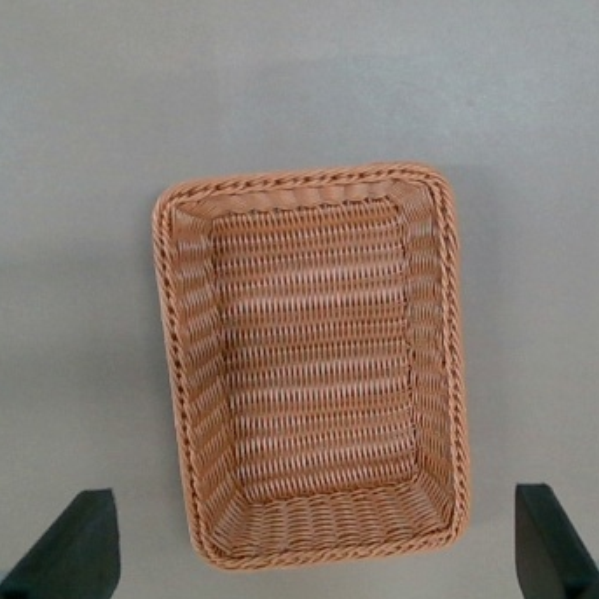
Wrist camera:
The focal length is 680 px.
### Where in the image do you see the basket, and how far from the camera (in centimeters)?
column 173, row 353, 54.4 centimeters

